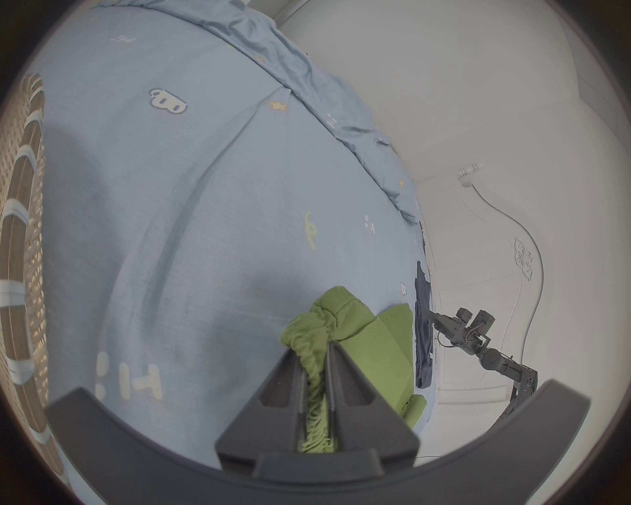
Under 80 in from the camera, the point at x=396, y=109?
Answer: yep
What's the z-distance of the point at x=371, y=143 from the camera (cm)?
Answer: 46.2 cm
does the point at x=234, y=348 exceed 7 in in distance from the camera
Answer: nope
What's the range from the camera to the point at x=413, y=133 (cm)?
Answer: 117.4 cm
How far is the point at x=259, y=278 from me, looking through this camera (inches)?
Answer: 5.9 in
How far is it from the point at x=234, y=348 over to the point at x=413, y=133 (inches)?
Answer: 70.8 in
